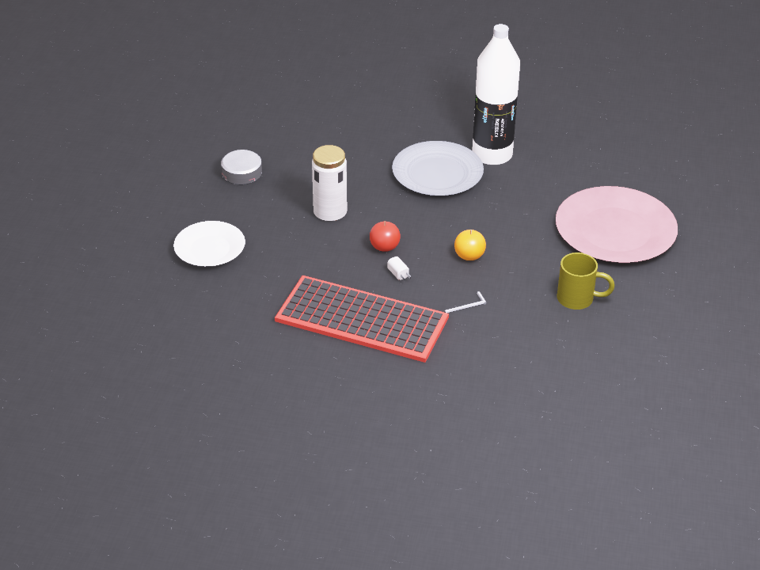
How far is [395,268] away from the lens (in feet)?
9.04

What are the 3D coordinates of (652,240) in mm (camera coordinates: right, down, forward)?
(548, -90, 2849)

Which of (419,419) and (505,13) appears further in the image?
(505,13)

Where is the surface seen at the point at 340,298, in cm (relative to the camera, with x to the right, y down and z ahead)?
(-7.5, 2.6, 269.8)

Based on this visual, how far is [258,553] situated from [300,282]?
0.64m

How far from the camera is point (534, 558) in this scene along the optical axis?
226.1 centimetres

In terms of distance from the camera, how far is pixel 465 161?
3.04m

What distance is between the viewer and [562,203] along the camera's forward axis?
291.6cm

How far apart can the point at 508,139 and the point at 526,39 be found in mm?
504

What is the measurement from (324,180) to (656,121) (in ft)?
2.70

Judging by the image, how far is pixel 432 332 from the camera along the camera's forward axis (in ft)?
8.63

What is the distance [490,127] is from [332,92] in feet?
1.47

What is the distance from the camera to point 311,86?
10.733 ft

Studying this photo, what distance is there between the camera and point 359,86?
128.84 inches

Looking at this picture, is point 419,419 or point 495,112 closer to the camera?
point 419,419

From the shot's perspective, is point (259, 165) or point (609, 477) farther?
point (259, 165)

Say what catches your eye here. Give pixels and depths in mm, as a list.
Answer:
- plate (209,243): 2840 mm
- bottle (495,99): 2938 mm

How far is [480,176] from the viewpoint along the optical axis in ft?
9.80
